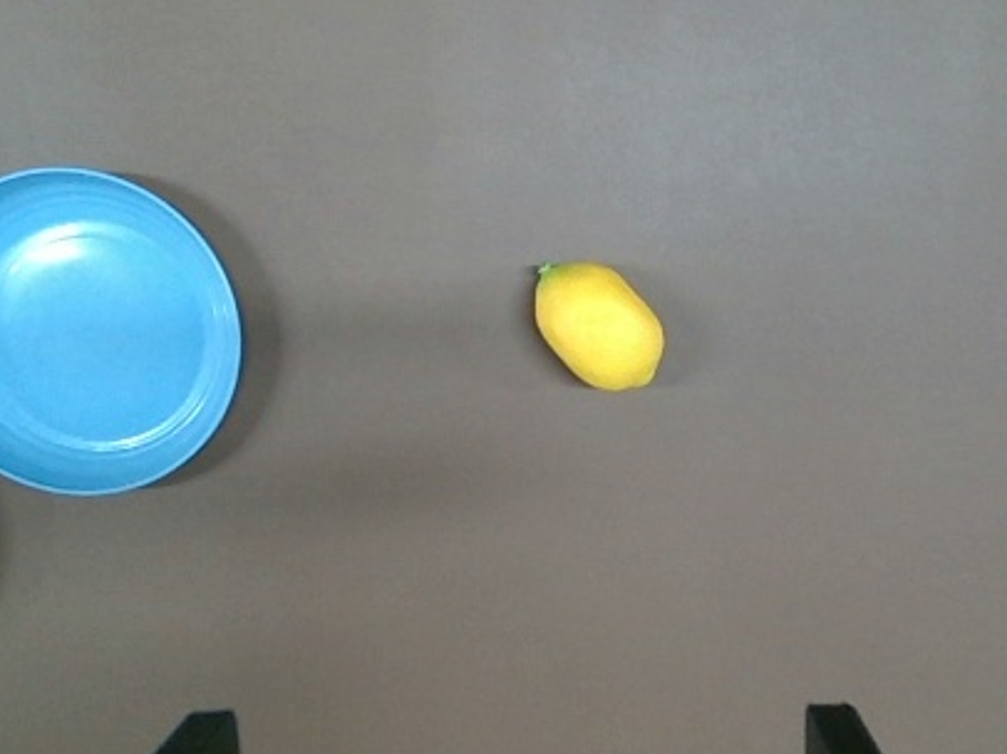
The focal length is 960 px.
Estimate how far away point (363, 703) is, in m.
0.653
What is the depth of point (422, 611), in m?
0.643
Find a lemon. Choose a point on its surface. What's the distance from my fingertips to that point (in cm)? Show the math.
Where the fingertips would meet: pixel (526, 720), depth ≈ 16.4 cm
Lemon: pixel (596, 323), depth ≈ 56.0 cm
Forward = object depth - fingertip depth = 56.0 - 16.4 = 39.6 cm
Right of the fingertips ≈ 1.5 cm
Down from the fingertips ≈ -8.7 cm
Straight-line distance = √(forward² + right² + down²) = √(39.6² + 1.5² + (-8.7)²) = 40.6 cm
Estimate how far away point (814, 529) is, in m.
0.642
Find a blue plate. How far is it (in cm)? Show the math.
Position in the image: (73, 323)
Opposite edges: (71, 169), (71, 492)
Apparent size = 492 - 169 = 323 px
True size ≈ 19.8 cm
Distance from the camera = focal length · true size / apparent size = 960 · 19.8 / 323 = 58.8 cm
